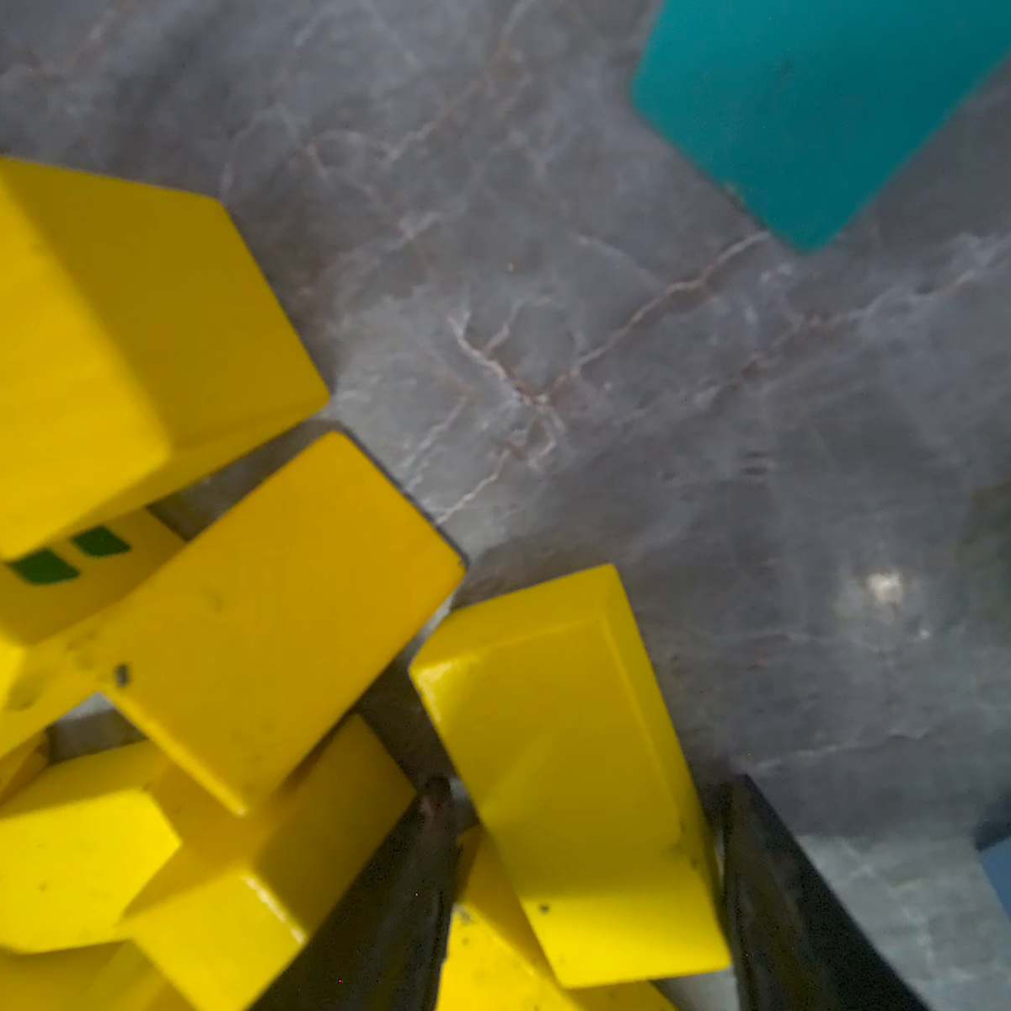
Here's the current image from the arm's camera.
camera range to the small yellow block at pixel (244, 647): 2.9in
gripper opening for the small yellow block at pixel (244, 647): 1.1in
